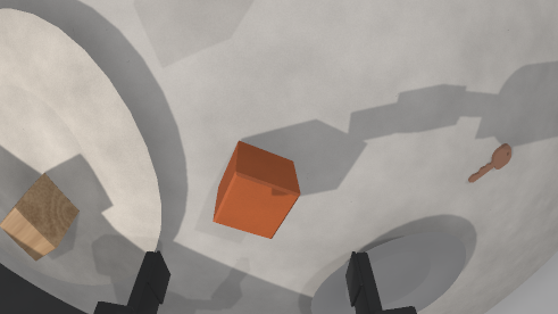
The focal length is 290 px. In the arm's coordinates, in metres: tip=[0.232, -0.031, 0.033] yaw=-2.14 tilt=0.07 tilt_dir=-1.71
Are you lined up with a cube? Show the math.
Cube: at (256, 191)
Going straight down, the gripper lands at: (254, 201)
Error right in the image ≈ 0.002 m
Error up in the image ≈ 0.007 m
Image right, in the arm's axes = (cos(yaw), sin(yaw)) = (cos(-2.14), sin(-2.14)) = (-0.539, -0.842)
Image up, in the arm's axes = (-sin(yaw), cos(yaw)) = (0.842, -0.539)
Move = error right × image right + error up × image up = 0.002 × (-0.539, -0.842) + 0.007 × (0.842, -0.539) = (0.005, -0.005) m
New position = tip + move = (0.232, -0.031) + (0.005, -0.005) = (0.237, -0.036) m
Length of the move = √(0.005² + (-0.005)²) = 0.007 m
Lined up (within 0.02 m)? 0.007 < 0.02, so yes
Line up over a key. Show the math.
Key: at (497, 162)
Going straight down, the gripper lands at: (254, 201)
Error right in the image ≈ 0.203 m
Error up in the image ≈ -0.003 m
Image right, in the arm's axes = (cos(yaw), sin(yaw)) = (cos(-2.14), sin(-2.14)) = (-0.539, -0.842)
Image up, in the arm's axes = (-sin(yaw), cos(yaw)) = (0.842, -0.539)
Move = error right × image right + error up × image up = 0.203 × (-0.539, -0.842) + (-0.003) × (0.842, -0.539) = (-0.112, -0.169) m
New position = tip + move = (0.232, -0.031) + (-0.112, -0.169) = (0.120, -0.200) m
Length of the move = √((-0.112)² + (-0.169)²) = 0.203 m
Lined up already (within 0.02 m)? 0.203 ≥ 0.02, so no
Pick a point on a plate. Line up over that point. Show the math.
Plate: at (50, 131)
Going straight down, the gripper lands at: (254, 201)
Error right in the image ≈ -0.142 m
Error up in the image ≈ 0.038 m
Image right, in the arm's axes = (cos(yaw), sin(yaw)) = (cos(-2.14), sin(-2.14)) = (-0.539, -0.842)
Image up, in the arm's axes = (-sin(yaw), cos(yaw)) = (0.842, -0.539)
Move = error right × image right + error up × image up = -0.142 × (-0.539, -0.842) + 0.038 × (0.842, -0.539) = (0.109, 0.099) m
New position = tip + move = (0.232, -0.031) + (0.109, 0.099) = (0.341, 0.068) m
Length of the move = √(0.109² + 0.099²) = 0.147 m
Lined up already (within 0.02 m)? 0.147 ≥ 0.02, so no
